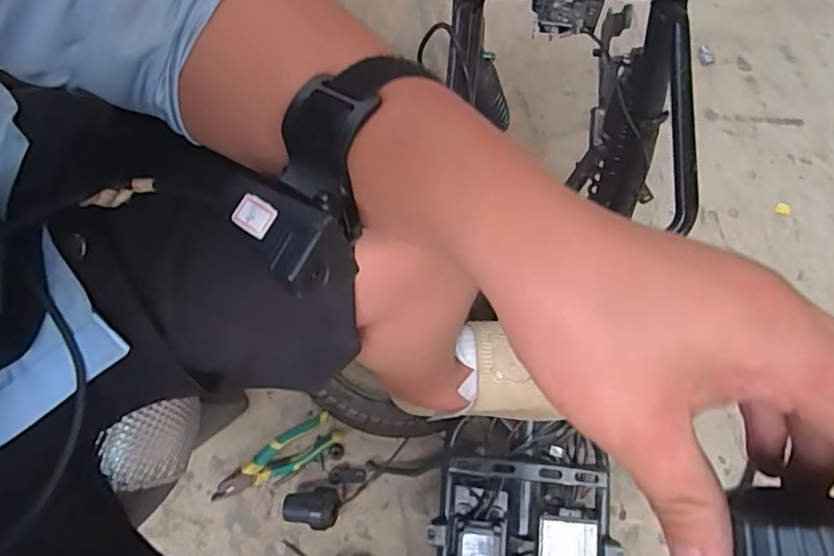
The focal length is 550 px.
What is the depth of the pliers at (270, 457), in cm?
78.7
